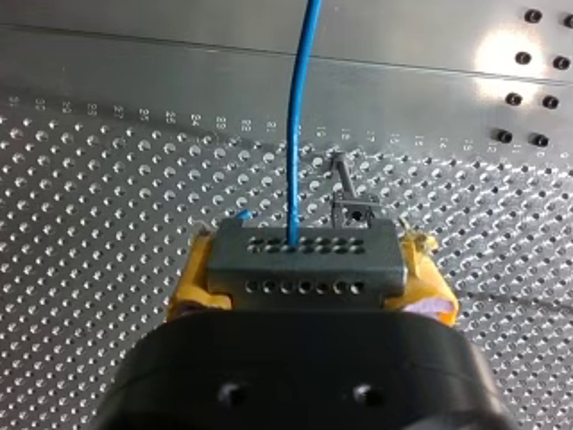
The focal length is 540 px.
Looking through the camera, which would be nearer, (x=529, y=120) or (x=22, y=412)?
(x=529, y=120)

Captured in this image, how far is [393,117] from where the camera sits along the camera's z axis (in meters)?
0.452

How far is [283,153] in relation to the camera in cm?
46.7

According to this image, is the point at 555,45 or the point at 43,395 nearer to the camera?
the point at 555,45

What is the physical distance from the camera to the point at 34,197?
48.9cm

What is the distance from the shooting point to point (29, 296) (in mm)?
480

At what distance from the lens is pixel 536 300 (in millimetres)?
508

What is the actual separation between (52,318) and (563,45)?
0.488m

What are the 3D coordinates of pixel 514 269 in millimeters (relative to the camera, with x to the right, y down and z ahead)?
(214, 51, 498)

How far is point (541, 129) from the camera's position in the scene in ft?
1.476

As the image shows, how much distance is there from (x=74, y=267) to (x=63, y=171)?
8.4 centimetres

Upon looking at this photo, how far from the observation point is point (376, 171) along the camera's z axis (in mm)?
469

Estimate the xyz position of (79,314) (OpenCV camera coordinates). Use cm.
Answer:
(-18.3, 8.8, 48.6)

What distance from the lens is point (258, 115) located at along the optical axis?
17.95 inches

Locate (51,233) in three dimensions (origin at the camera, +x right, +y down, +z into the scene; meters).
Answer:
(-0.194, 0.016, 0.454)

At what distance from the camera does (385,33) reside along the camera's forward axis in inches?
16.86

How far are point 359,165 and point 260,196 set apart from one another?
91mm

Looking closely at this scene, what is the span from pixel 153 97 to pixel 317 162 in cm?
14.7

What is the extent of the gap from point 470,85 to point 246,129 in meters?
0.189

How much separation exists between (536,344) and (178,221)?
0.370 m

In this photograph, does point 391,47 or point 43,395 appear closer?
point 391,47
